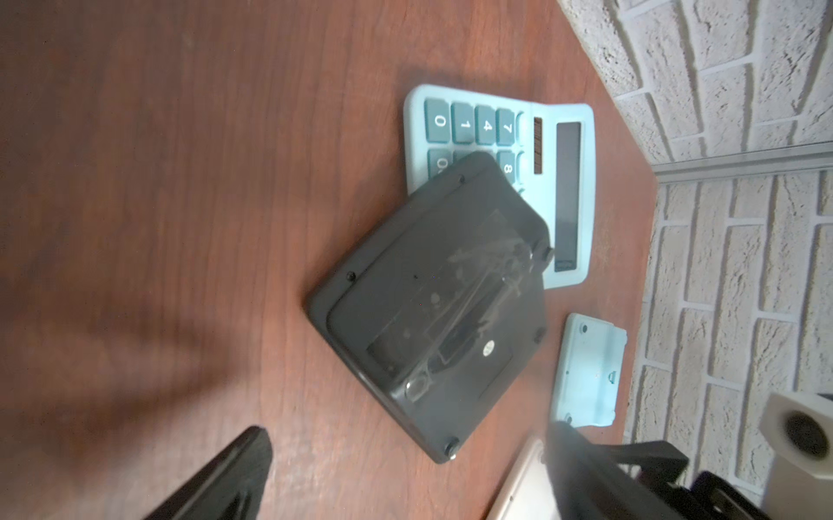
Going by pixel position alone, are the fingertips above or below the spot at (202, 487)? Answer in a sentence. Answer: The fingertips appear above the spot at (202, 487) in the 2D image.
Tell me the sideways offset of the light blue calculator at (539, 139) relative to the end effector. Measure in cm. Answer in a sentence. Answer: To line the gripper up with the light blue calculator at (539, 139), it needs to move 8.6 cm to the right.
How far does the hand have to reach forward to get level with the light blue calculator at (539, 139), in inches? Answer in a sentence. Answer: Moving straight along its axis, the tool tip reaches the level of the light blue calculator at (539, 139) after 5.8 in.
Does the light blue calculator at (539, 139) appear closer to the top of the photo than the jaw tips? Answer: Yes.
